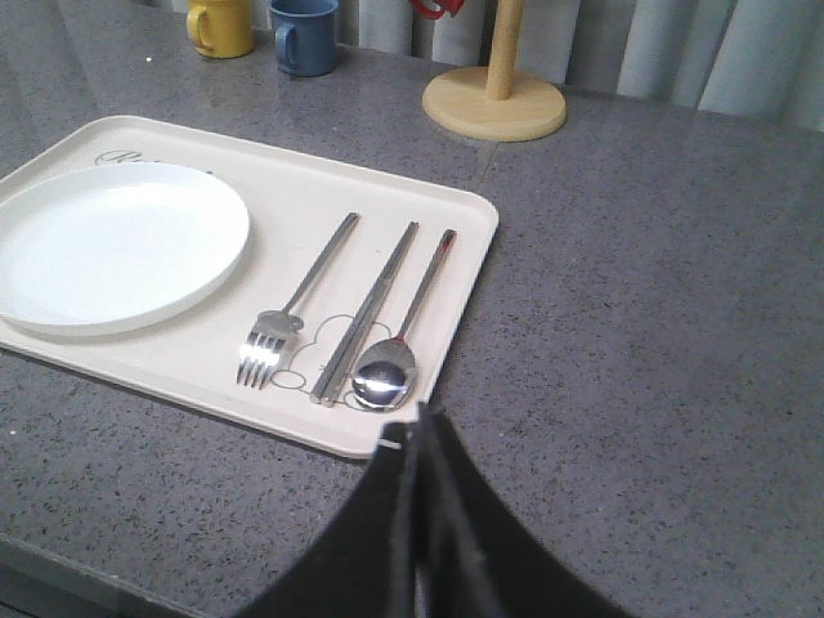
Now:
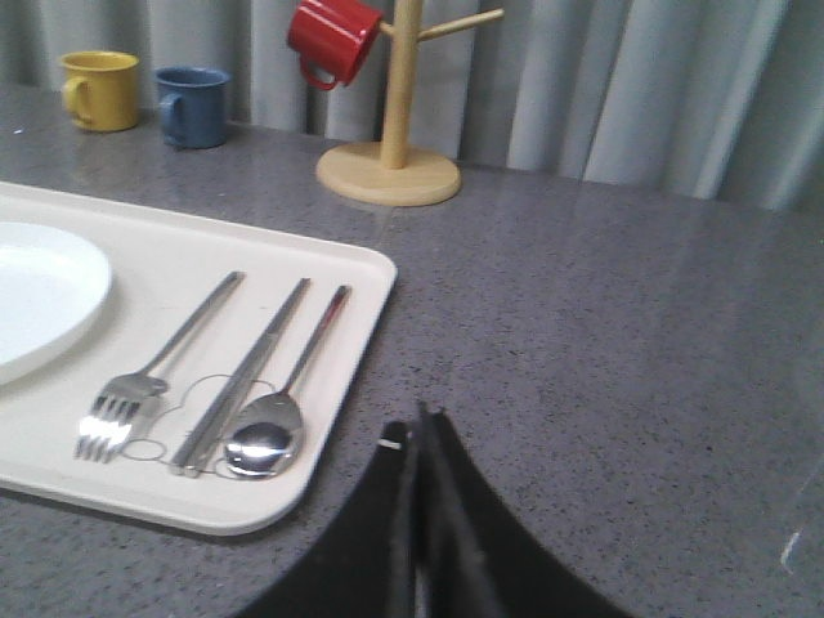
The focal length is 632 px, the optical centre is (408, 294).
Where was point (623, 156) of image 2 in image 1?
[744, 86]
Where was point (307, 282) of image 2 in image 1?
[415, 226]
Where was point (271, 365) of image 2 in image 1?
[386, 308]
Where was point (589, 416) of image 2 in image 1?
[675, 372]
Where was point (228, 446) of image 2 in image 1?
[355, 380]
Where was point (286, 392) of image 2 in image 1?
[400, 337]
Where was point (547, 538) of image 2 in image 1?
[625, 483]
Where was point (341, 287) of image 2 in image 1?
[447, 232]
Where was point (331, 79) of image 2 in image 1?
[438, 8]
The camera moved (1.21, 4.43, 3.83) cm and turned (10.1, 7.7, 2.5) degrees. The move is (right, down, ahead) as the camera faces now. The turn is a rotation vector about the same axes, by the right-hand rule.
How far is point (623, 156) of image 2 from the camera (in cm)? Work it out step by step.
Match in image 1: (744, 86)
Lens distortion: small
Without the rotation = (744, 86) rotated by (-10.1, -7.7, -2.5) degrees = (625, 201)
Shift in y = 201 - 156 = 45 px
Pixels from centre = 201 - 294 = -93 px
Depth = (focal length × move down - pixels from centre × move ahead) / shift = (632 × 4.43 - (-93) × 3.83) / 45 = (2799.76 - (-356.19)) / 45 = 3155.95 / 45 = 70.1 cm
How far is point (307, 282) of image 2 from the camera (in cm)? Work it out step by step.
Match in image 1: (415, 226)
Lens distortion: small
Without the rotation = (415, 226) rotated by (-10.1, -7.7, -2.5) degrees = (329, 339)
Shift in y = 339 - 282 = 57 px
Pixels from centre = 339 - 294 = 45 px
Depth = (focal length × move down - pixels from centre × move ahead) / shift = (632 × 4.43 - 45 × 3.83) / 57 = (2799.76 - 172.35) / 57 = 2627.41 / 57 = 46.1 cm
